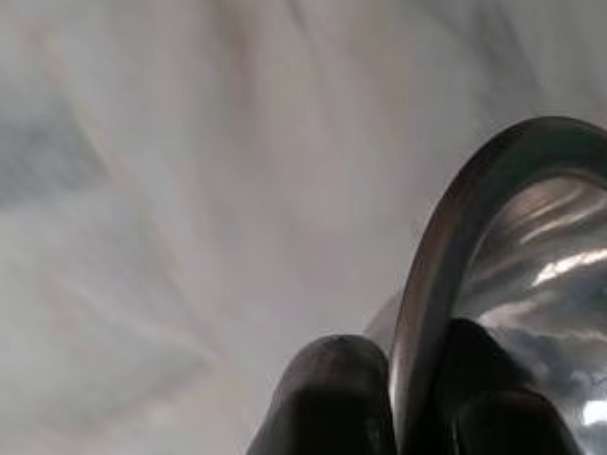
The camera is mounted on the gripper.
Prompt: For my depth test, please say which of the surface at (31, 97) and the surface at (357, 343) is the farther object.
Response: the surface at (31, 97)

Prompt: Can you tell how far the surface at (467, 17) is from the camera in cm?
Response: 75.5 centimeters

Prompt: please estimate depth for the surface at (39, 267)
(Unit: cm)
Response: 67.7 centimeters

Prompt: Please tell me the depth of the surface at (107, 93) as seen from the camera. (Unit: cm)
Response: 71.4 centimeters

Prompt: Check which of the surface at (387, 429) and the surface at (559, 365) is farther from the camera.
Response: the surface at (559, 365)

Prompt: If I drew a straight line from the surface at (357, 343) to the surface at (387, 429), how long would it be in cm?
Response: 1.5 centimeters

